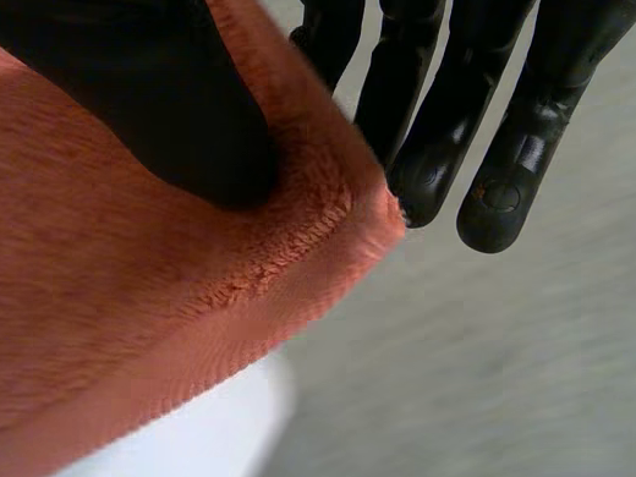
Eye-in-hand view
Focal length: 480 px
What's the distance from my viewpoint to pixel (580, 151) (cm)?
It's about 50.5 cm away.
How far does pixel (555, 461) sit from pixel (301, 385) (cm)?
33.7 cm or so.
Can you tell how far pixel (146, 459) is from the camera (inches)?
Maybe 16.1 in.
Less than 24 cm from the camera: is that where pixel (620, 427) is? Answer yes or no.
no
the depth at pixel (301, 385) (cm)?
64.8 cm or so.
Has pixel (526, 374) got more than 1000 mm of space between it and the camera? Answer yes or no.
no
